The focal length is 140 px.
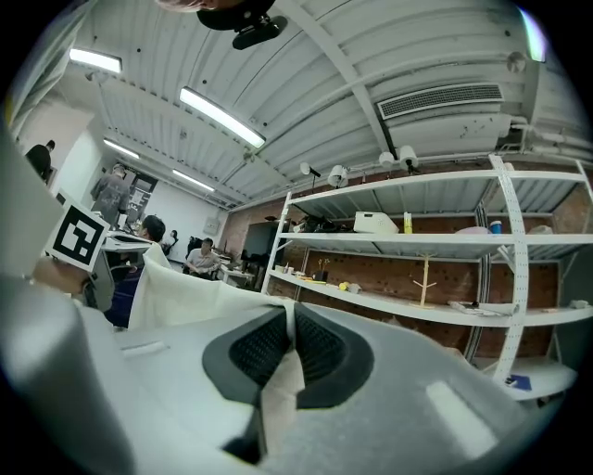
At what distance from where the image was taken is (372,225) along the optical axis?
34.93 inches

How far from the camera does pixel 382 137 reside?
123.7 centimetres

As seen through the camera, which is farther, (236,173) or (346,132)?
(236,173)

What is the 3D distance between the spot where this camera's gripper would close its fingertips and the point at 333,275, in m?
1.66

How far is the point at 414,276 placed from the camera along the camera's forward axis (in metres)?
1.04

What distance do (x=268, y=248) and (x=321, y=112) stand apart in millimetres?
1896

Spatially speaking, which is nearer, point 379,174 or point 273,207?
point 379,174

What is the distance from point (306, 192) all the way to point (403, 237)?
2.00m

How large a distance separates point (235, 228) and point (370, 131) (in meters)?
4.19

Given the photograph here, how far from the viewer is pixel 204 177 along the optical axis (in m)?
3.30

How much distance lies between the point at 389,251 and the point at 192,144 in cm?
368.2

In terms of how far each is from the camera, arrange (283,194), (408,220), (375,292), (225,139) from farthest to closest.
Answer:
(283,194), (225,139), (375,292), (408,220)

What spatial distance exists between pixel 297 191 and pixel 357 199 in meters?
1.55

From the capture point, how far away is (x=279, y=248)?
62.65 inches

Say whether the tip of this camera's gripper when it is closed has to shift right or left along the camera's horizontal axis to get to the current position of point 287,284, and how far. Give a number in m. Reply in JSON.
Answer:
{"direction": "left", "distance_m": 0.092}

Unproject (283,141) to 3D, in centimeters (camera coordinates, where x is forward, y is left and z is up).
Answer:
(190.7, 16.8, 142.5)

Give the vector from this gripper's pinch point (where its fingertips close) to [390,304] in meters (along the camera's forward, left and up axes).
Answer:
(0.537, -0.544, -0.336)

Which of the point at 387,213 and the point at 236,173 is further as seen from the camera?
the point at 236,173

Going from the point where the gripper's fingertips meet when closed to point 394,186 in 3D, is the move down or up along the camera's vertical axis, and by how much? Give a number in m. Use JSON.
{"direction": "up", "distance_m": 0.417}

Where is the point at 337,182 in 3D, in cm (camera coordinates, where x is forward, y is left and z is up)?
(135.9, -44.9, 54.2)

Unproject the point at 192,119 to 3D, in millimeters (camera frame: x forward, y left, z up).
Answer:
(1500, 1572, 1787)

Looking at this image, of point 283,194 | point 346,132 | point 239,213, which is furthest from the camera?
point 239,213

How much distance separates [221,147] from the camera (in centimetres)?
223.6

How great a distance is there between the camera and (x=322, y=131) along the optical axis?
1.59 meters

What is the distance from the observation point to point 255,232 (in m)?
2.40

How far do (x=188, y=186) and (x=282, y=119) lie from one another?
4.10 meters

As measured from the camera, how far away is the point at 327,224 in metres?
1.10
